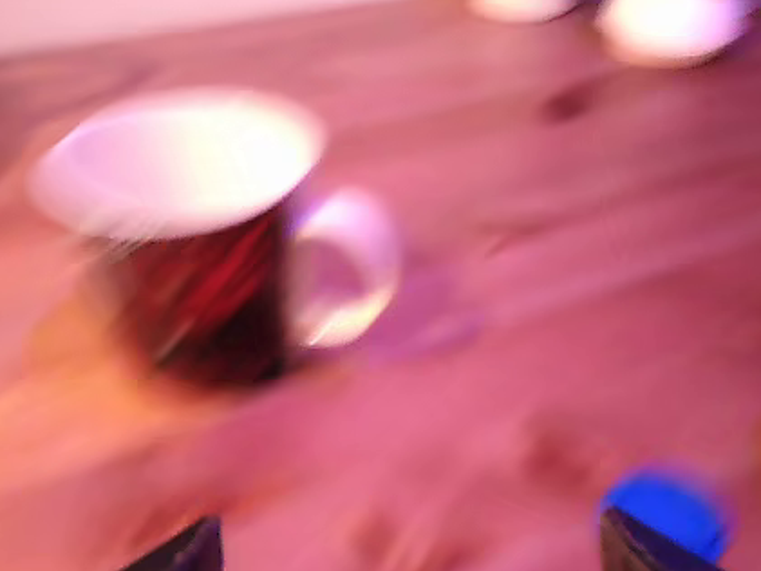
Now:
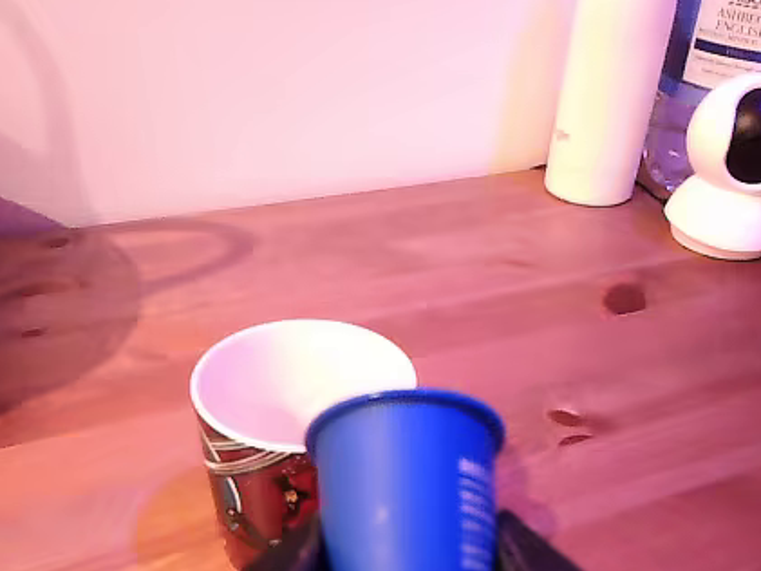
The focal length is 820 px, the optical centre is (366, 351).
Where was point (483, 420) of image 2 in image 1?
moved
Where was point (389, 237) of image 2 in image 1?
[308, 59]
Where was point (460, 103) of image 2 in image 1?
out of view
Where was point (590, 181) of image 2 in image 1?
out of view
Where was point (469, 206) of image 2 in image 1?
[395, 27]
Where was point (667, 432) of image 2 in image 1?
[606, 231]
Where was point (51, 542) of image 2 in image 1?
out of view
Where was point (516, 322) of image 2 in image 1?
[446, 135]
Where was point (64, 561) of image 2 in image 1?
out of view
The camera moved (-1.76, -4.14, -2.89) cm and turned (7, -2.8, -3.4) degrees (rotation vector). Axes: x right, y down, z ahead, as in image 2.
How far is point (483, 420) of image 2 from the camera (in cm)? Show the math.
In image 1: it moved, so can't triangulate
Depth ≈ 12.3 cm
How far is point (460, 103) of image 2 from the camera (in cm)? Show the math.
In image 1: out of view, so can't triangulate
Depth ≈ 62.0 cm
